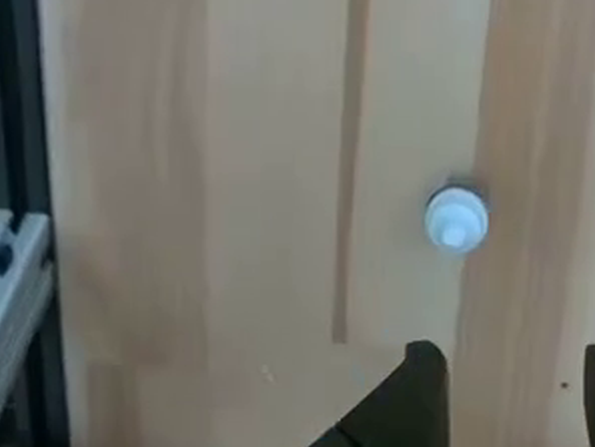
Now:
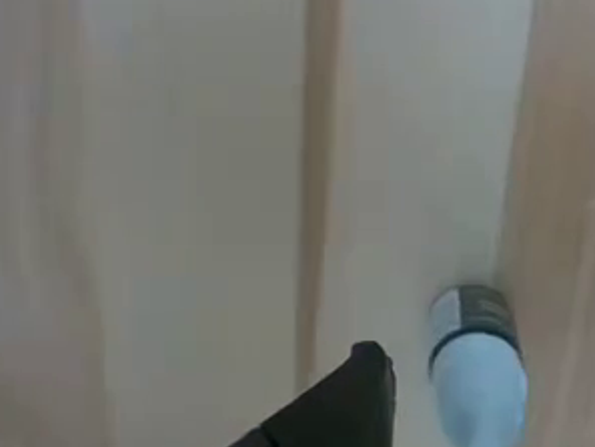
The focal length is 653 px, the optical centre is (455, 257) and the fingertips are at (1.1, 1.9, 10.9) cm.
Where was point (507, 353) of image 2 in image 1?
[479, 207]
